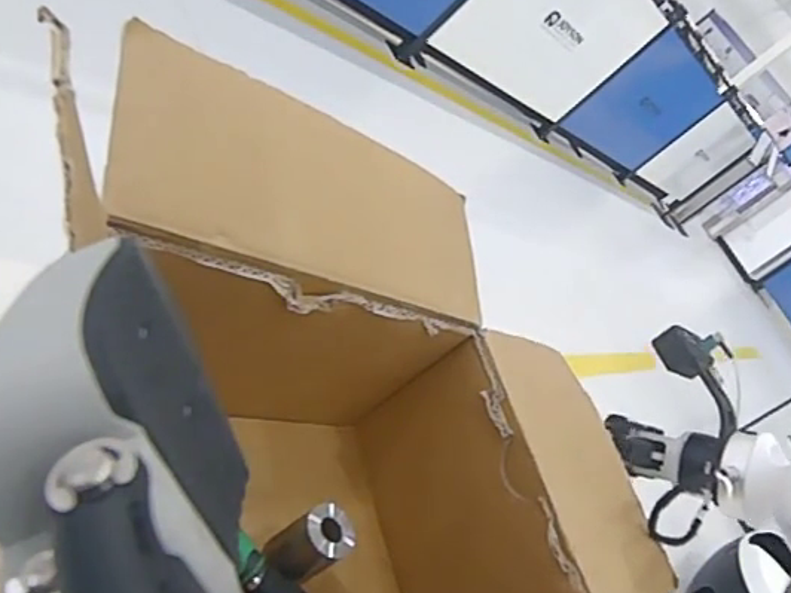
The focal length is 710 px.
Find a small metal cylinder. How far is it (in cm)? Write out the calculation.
Position in the image: (314, 537)
Edge pixels: (272, 569), (348, 519)
Size in the image = √((348 − 272)² + (569 − 519)²) = 91 px
True size ≈ 5.7 cm
Distance from the camera = focal length × true size ÷ size in the image = 710 × 5.7 ÷ 91 = 44.5 cm
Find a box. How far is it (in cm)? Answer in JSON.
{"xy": [320, 271], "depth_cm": 44.4}
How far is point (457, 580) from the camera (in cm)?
52.1
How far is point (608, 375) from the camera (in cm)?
294.3
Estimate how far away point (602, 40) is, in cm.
384.4
